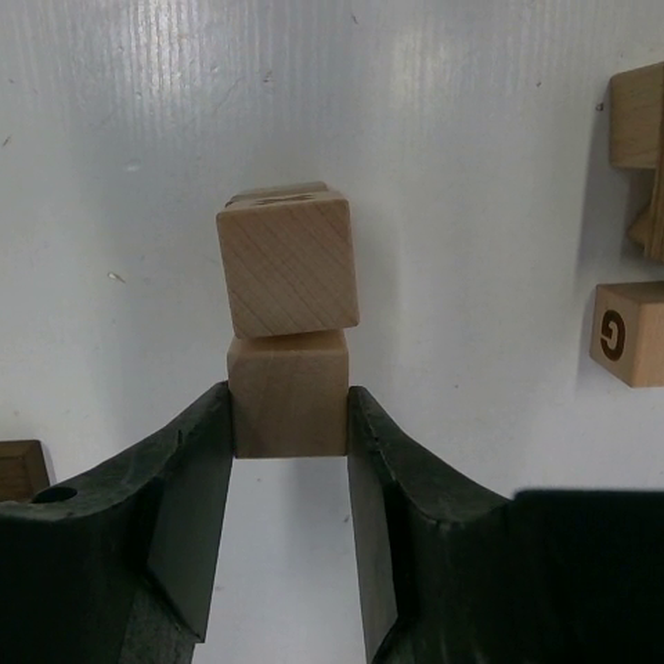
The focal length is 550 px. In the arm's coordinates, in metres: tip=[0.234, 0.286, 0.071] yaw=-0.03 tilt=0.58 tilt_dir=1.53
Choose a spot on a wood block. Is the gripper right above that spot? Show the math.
Wood block: at (288, 379)
Where the gripper would land: (290, 396)
Error right in the image ≈ 0.000 m
Error up in the image ≈ 0.011 m
Image right, in the arm's axes = (cos(yaw), sin(yaw)) = (cos(-0.03), sin(-0.03)) = (1.000, -0.030)
Image up, in the arm's axes = (-sin(yaw), cos(yaw)) = (0.030, 1.000)
Move = error right × image right + error up × image up = 0.000 × (1.000, -0.030) + 0.011 × (0.030, 1.000) = (0.000, 0.011) m
Goal = tip + move = (0.234, 0.286) + (0.000, 0.011) = (0.234, 0.297) m
Distance to move = √(0.000² + 0.011²) = 0.011 m
Lined up (within 0.02 m)? 0.011 < 0.02, so yes
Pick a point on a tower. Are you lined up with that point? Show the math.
Tower: at (285, 263)
Where the gripper would land: (290, 396)
Error right in the image ≈ 0.000 m
Error up in the image ≈ 0.039 m
Image right, in the arm's axes = (cos(yaw), sin(yaw)) = (cos(-0.03), sin(-0.03)) = (1.000, -0.030)
Image up, in the arm's axes = (-sin(yaw), cos(yaw)) = (0.030, 1.000)
Move = error right × image right + error up × image up = 0.000 × (1.000, -0.030) + 0.039 × (0.030, 1.000) = (0.001, 0.039) m
Goal = tip + move = (0.234, 0.286) + (0.001, 0.039) = (0.235, 0.325) m
Distance to move = √(0.001² + 0.039²) = 0.039 m
Lined up (within 0.02 m)? 0.039 ≥ 0.02, so no
